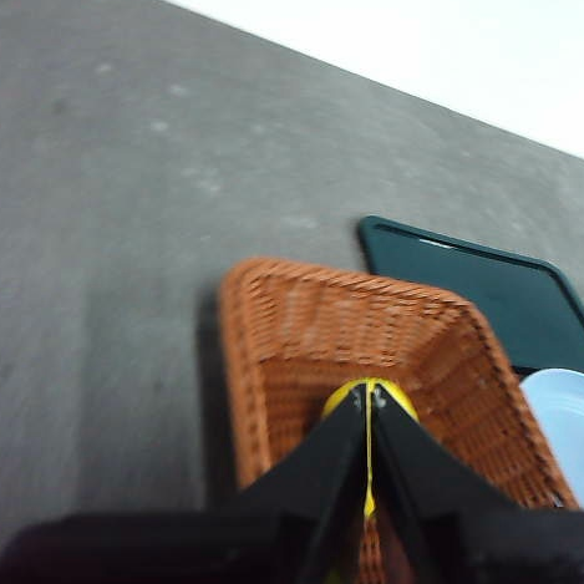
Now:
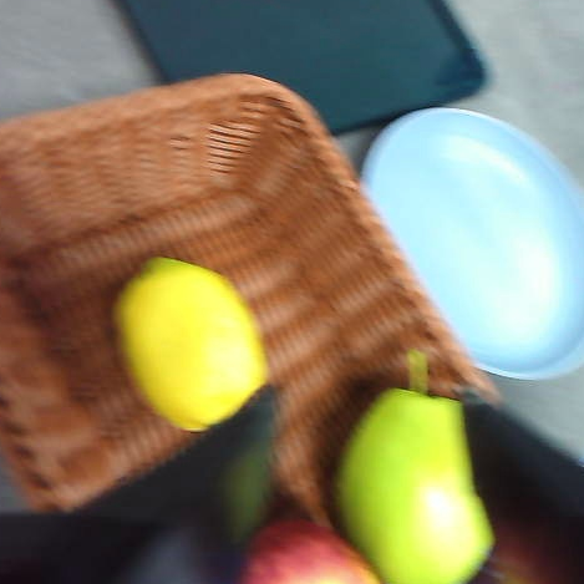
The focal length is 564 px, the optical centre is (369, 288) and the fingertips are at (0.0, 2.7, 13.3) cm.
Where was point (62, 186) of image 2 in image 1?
[311, 319]
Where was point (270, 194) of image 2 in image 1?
[438, 379]
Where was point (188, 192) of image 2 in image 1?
[380, 361]
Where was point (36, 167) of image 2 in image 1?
[305, 298]
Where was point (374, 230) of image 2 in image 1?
[526, 415]
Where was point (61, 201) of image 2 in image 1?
[305, 329]
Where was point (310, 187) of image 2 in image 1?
[475, 376]
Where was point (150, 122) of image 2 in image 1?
[383, 298]
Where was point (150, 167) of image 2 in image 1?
[367, 331]
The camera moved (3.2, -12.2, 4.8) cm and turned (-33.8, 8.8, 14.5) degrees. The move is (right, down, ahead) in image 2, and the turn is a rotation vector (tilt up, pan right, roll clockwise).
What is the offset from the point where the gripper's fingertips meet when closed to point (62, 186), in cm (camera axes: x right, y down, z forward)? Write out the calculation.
Same point in image 1: (311, 319)
Lens distortion: small
Without the rotation = (311, 319) rotated by (33.8, -8.8, -14.5) degrees = (167, -17)
Disparity in y = -17 - 186 = -203 px
Pixels from centre = -17 - 288 = -305 px
Depth = (focal length × move down - pixels from centre × move ahead) / disparity = (564 × (-12.2) - (-305) × 4.8) / (-203) = (-6880.8 - (-1464)) / (-203) = -5416.8 / (-203) = 26.7 cm
Right of the camera = (x - centre x) × depth / focal length = (62 - 369) × 26.7 / 564 = -14.5 cm
Down from the camera = (y - centre y) × depth / focal length = (186 - 288) × 26.7 / 564 = -4.8 cm
Offset = (right, down, depth) - fingertips = (-14.5, -4.8, 26.7) - (0.0, 2.7, 13.3) = (-14.5, -7.5, 13.4) cm
Between the fingers? no
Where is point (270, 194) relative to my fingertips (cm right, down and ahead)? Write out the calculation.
Same point in image 1: (438, 379)
Lens distortion: small
Without the rotation = (438, 379) rotated by (33.8, -8.8, -14.5) degrees = (328, 22)
Disparity in y = 22 - 194 = -172 px
Pixels from centre = 22 - 288 = -266 px
Depth = (focal length × move down - pixels from centre × move ahead) / disparity = (564 × (-12.2) - (-266) × 4.8) / (-172) = (-6880.8 - (-1276.8)) / (-172) = -5604 / (-172) = 32.6 cm
Right of the camera = (x - centre x) × depth / focal length = (270 - 369) × 32.6 / 564 = -5.7 cm
Down from the camera = (y - centre y) × depth / focal length = (194 - 288) × 32.6 / 564 = -5.4 cm
Offset = (right, down, depth) - fingertips = (-5.7, -5.4, 32.6) - (0.0, 2.7, 13.3) = (-5.7, -8.1, 19.3) cm
Between the fingers? no
